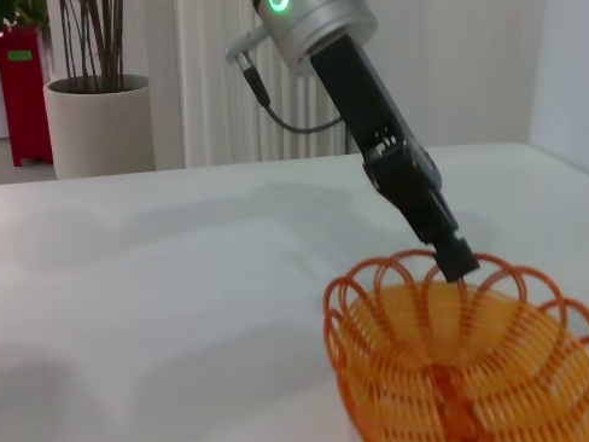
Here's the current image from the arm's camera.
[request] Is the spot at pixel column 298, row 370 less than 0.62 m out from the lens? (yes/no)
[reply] yes
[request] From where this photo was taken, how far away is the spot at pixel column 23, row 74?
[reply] 3.139 m
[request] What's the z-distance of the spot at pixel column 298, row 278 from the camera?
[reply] 0.495 m
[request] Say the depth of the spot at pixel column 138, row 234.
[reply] 0.572 m
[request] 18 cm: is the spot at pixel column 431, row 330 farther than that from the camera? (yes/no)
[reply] yes
